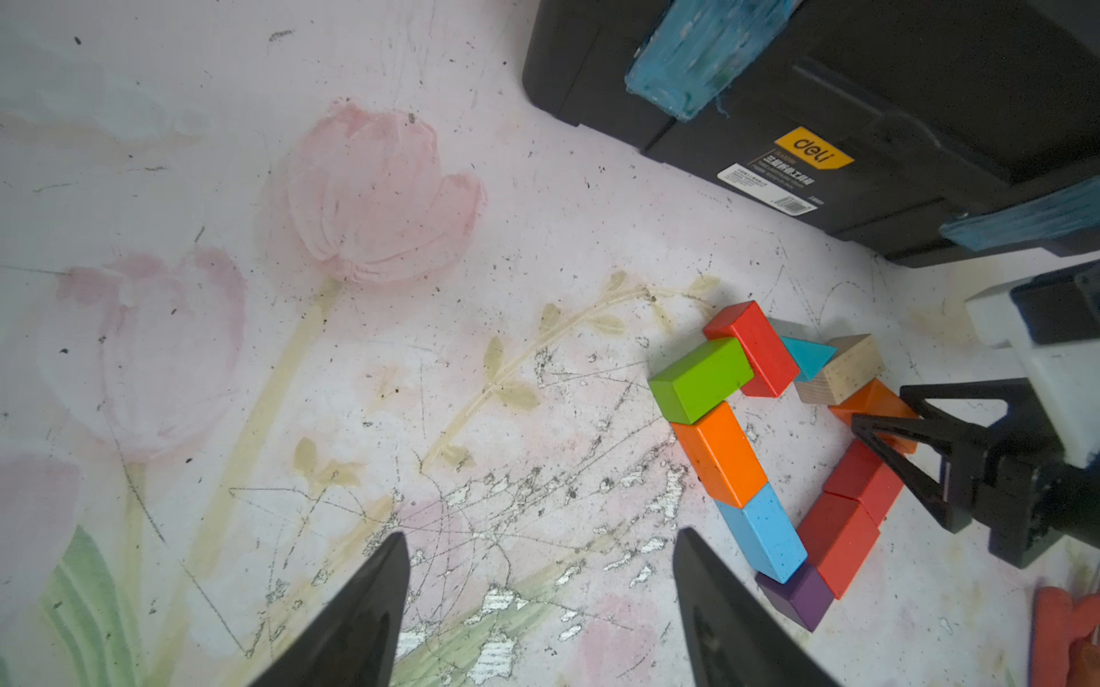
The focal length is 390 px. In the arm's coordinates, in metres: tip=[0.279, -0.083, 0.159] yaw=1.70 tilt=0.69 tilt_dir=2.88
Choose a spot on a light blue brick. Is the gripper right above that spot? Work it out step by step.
Light blue brick: at (762, 528)
Where the gripper would land: (472, 463)
Error right in the image ~ 0.186 m
Error up in the image ~ -0.043 m
Image right, in the arm's axes = (cos(yaw), sin(yaw)) = (cos(1.70), sin(1.70)) = (-0.129, 0.992)
Image up, in the arm's axes = (-sin(yaw), cos(yaw)) = (-0.992, -0.129)
Move = error right * image right + error up * image up = 0.186 * (-0.129, 0.992) + (-0.043) * (-0.992, -0.129) = (0.019, 0.190) m
Goal = tip + move = (0.279, -0.083) + (0.019, 0.190) = (0.298, 0.107) m
Length of the move = sqrt(0.019**2 + 0.190**2) = 0.191 m
Lined up (within 0.02 m)? 0.191 >= 0.02, so no
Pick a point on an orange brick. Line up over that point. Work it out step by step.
Orange brick: at (716, 445)
Where the gripper would land: (472, 463)
Error right in the image ~ 0.151 m
Error up in the image ~ 0.008 m
Image right, in the arm's axes = (cos(yaw), sin(yaw)) = (cos(1.70), sin(1.70)) = (-0.129, 0.992)
Image up, in the arm's axes = (-sin(yaw), cos(yaw)) = (-0.992, -0.129)
Move = error right * image right + error up * image up = 0.151 * (-0.129, 0.992) + 0.008 * (-0.992, -0.129) = (-0.027, 0.149) m
Goal = tip + move = (0.279, -0.083) + (-0.027, 0.149) = (0.252, 0.066) m
Length of the move = sqrt((-0.027)**2 + 0.149**2) = 0.151 m
Lined up before the move (within 0.02 m)? 0.151 >= 0.02, so no
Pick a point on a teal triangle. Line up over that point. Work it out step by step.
Teal triangle: at (811, 354)
Where the gripper would land: (472, 463)
Error right in the image ~ 0.238 m
Error up in the image ~ 0.065 m
Image right, in the arm's axes = (cos(yaw), sin(yaw)) = (cos(1.70), sin(1.70)) = (-0.129, 0.992)
Image up, in the arm's axes = (-sin(yaw), cos(yaw)) = (-0.992, -0.129)
Move = error right * image right + error up * image up = 0.238 * (-0.129, 0.992) + 0.065 * (-0.992, -0.129) = (-0.095, 0.228) m
Goal = tip + move = (0.279, -0.083) + (-0.095, 0.228) = (0.184, 0.145) m
Length of the move = sqrt((-0.095)**2 + 0.228**2) = 0.247 m
Lined up before the move (within 0.02 m)? 0.247 >= 0.02, so no
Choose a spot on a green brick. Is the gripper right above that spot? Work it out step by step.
Green brick: at (693, 385)
Where the gripper would land: (472, 463)
Error right in the image ~ 0.137 m
Error up in the image ~ 0.044 m
Image right, in the arm's axes = (cos(yaw), sin(yaw)) = (cos(1.70), sin(1.70)) = (-0.129, 0.992)
Image up, in the arm's axes = (-sin(yaw), cos(yaw)) = (-0.992, -0.129)
Move = error right * image right + error up * image up = 0.137 * (-0.129, 0.992) + 0.044 * (-0.992, -0.129) = (-0.061, 0.130) m
Goal = tip + move = (0.279, -0.083) + (-0.061, 0.130) = (0.218, 0.047) m
Length of the move = sqrt((-0.061)**2 + 0.130**2) = 0.144 m
Lined up (within 0.02 m)? 0.144 >= 0.02, so no
